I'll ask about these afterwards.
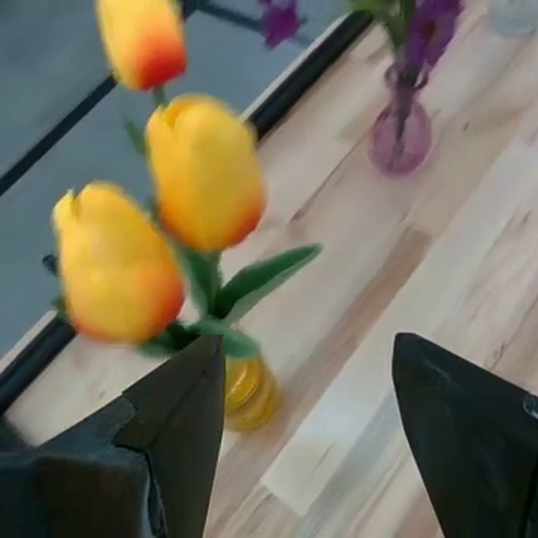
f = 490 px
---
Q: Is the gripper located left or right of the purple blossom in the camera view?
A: left
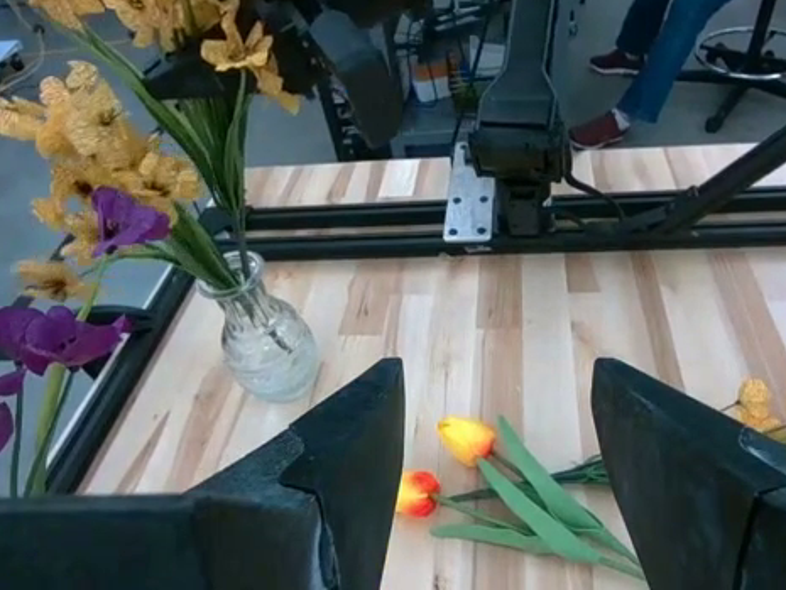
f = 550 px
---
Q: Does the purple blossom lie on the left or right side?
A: left
